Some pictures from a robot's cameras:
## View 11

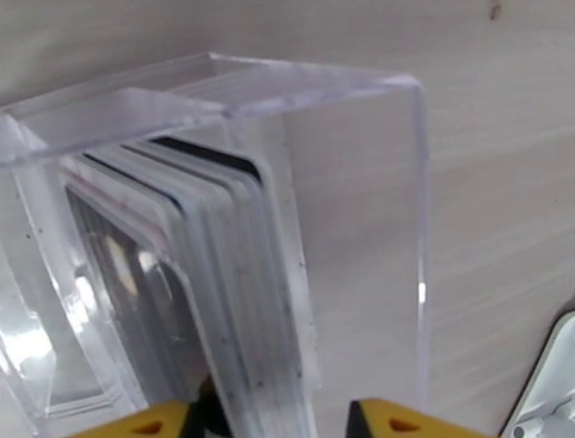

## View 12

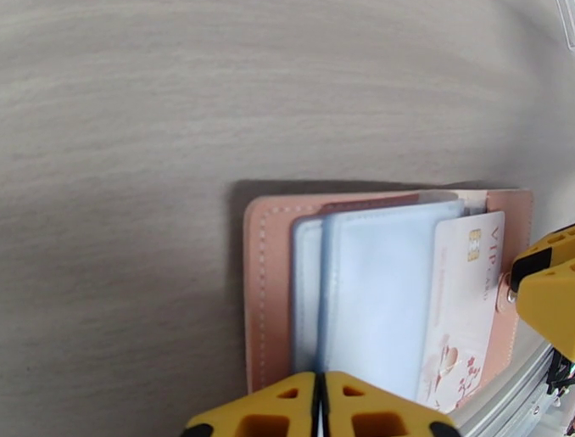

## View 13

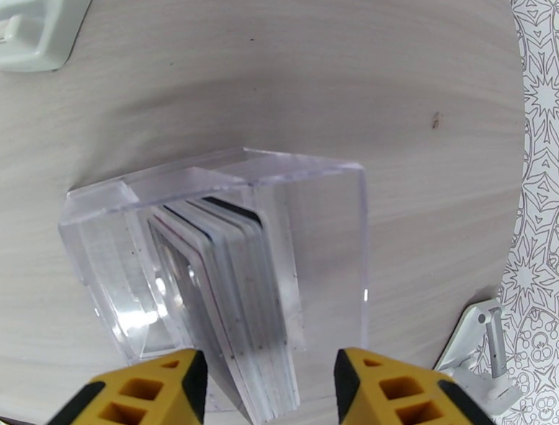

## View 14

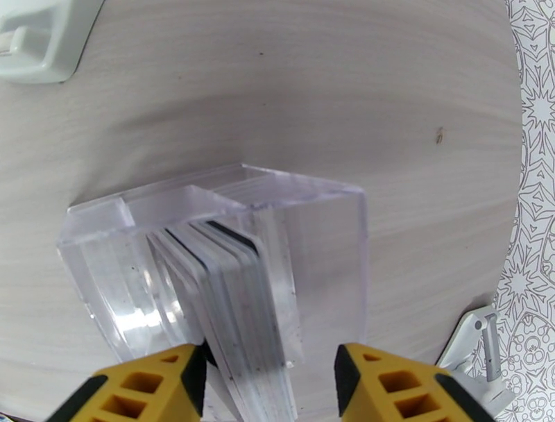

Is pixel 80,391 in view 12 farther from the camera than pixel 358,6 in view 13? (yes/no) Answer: no
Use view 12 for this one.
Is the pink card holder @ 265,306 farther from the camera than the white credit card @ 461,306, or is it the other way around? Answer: the white credit card
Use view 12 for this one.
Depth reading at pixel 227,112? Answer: about 7.9 cm
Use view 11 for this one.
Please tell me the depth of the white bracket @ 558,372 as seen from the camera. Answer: about 24.9 cm
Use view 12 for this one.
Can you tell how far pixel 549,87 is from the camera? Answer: about 17.5 cm
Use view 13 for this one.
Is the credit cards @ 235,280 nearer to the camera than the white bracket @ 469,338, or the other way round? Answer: the credit cards
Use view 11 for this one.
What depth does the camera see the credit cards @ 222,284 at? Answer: about 7.2 cm
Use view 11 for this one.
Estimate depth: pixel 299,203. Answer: about 15.6 cm
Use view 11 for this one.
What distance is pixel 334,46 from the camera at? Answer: about 14.0 cm
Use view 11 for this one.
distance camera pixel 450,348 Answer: about 21.3 cm
